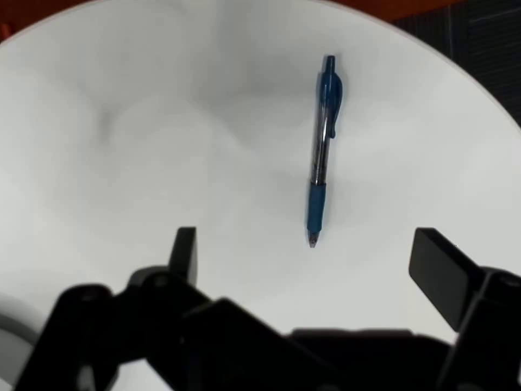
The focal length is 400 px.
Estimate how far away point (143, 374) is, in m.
0.399
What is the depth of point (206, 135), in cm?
30.2
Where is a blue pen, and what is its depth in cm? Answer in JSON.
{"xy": [330, 86], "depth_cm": 27.8}
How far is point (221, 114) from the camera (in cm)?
29.5
